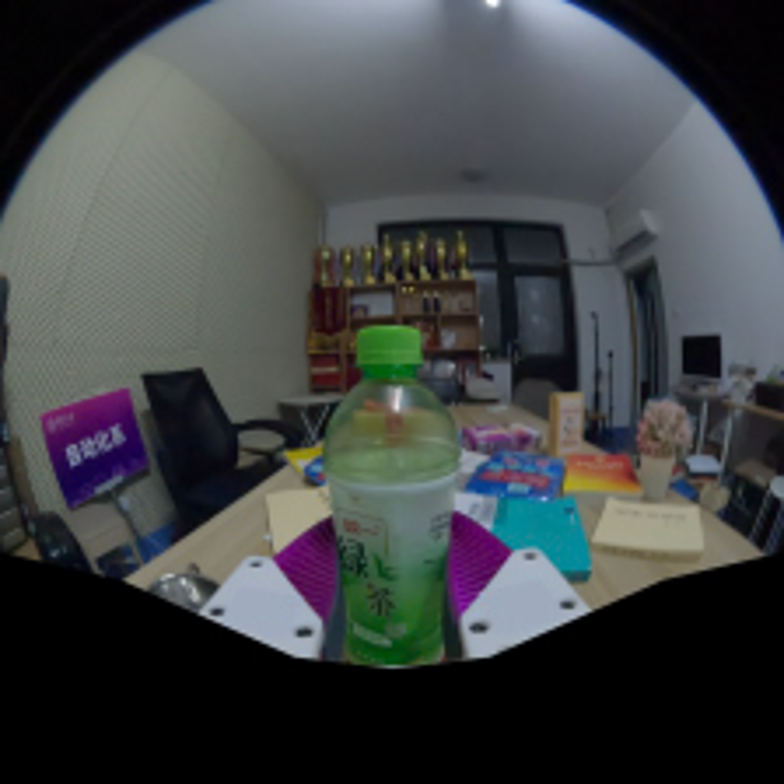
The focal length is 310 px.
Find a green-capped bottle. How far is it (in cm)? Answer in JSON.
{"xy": [390, 491], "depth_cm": 9.3}
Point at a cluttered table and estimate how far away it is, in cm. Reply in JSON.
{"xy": [246, 526], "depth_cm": 39.3}
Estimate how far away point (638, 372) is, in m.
3.003
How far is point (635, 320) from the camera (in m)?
2.928
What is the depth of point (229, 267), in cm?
180.8
